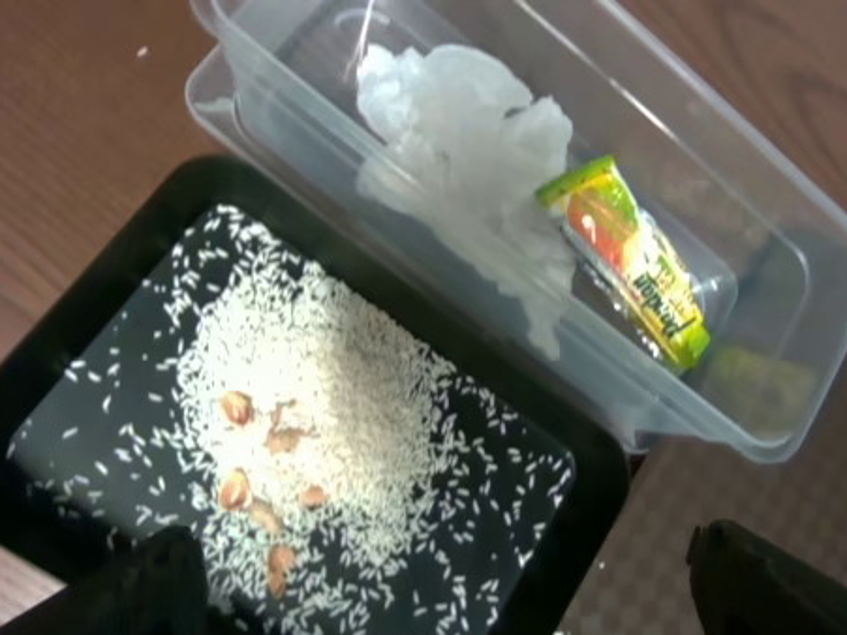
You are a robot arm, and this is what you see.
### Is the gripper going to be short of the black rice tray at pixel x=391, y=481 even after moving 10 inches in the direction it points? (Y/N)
N

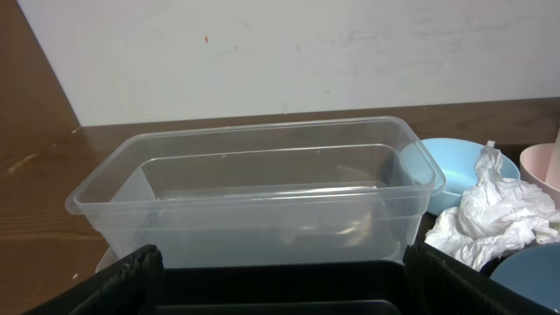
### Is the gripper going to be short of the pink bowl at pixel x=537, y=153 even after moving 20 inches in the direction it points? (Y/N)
N

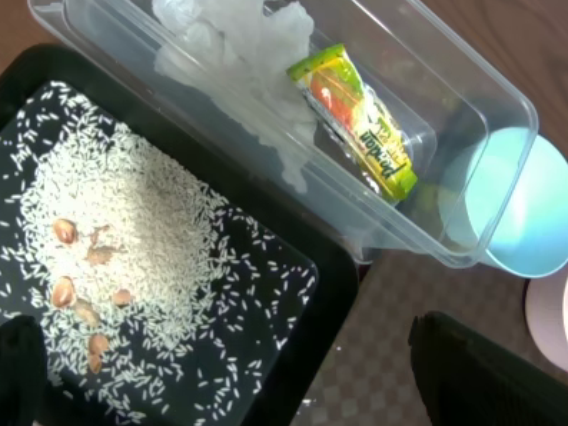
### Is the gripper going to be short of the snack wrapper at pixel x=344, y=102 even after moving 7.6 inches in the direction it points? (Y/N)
Y

